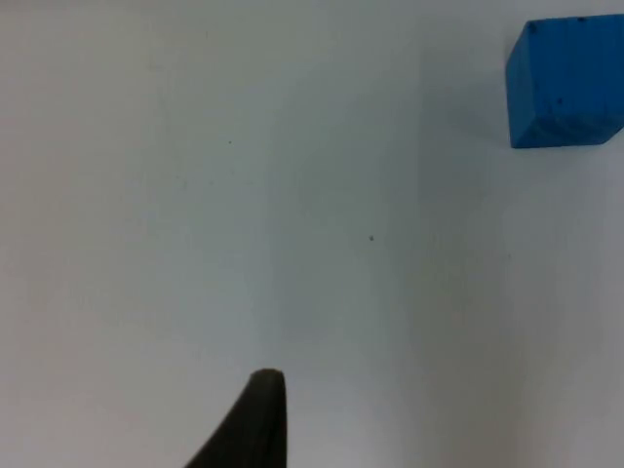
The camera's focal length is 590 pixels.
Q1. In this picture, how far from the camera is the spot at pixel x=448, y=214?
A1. 12.9 inches.

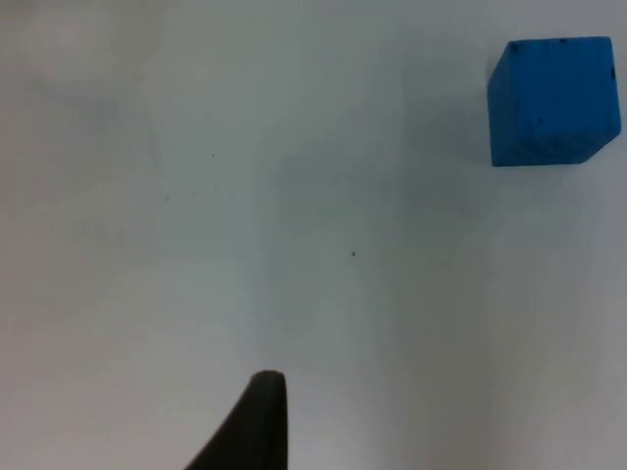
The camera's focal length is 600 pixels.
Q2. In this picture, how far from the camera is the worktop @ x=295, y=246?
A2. 13.2 inches.

